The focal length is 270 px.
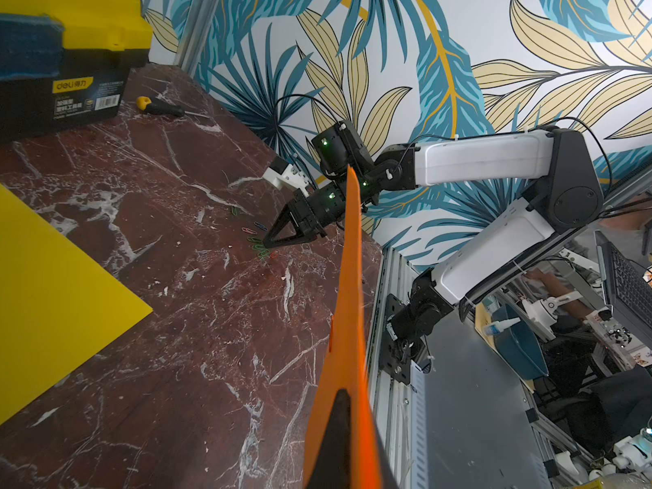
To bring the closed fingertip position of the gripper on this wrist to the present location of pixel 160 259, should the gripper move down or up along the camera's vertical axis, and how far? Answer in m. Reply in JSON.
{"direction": "up", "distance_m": 0.031}

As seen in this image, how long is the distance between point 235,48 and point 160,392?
0.744 metres

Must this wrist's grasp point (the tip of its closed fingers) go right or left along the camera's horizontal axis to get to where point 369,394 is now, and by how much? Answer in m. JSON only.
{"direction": "right", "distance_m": 0.065}

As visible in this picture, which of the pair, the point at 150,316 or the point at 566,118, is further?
the point at 566,118

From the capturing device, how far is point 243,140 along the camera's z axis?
2.299ft

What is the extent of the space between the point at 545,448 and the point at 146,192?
3.316 ft

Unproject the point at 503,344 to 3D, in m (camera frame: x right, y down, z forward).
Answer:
(0.552, 0.290, 0.800)

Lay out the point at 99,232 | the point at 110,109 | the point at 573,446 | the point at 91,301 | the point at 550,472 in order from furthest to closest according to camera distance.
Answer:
the point at 573,446, the point at 550,472, the point at 110,109, the point at 99,232, the point at 91,301

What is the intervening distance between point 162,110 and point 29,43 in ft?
0.905

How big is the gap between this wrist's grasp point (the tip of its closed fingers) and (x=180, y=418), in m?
0.274

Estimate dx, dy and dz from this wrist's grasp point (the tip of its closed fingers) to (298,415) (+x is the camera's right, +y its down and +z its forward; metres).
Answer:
(-0.042, 0.156, 0.264)

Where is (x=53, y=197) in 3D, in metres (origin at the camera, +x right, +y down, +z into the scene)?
(-0.320, -0.053, 0.355)

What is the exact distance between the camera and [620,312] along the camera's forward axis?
53.7cm

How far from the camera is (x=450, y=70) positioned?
596 mm

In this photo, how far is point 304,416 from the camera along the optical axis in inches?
14.33

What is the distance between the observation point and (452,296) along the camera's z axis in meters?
0.464

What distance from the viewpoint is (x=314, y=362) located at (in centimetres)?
42.0

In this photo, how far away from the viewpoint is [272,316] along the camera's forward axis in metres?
0.429

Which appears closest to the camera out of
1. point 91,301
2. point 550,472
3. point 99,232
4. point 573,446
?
point 91,301

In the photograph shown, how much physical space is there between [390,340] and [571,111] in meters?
0.620

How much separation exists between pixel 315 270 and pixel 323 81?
1.483 feet

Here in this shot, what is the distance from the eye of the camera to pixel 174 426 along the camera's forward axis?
0.284 m

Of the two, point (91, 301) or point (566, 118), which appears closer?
point (91, 301)

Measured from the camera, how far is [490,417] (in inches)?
23.14

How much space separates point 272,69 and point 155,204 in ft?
1.556

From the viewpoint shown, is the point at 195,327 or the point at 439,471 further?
the point at 439,471

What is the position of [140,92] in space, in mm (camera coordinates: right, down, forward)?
(-364, -283, 578)
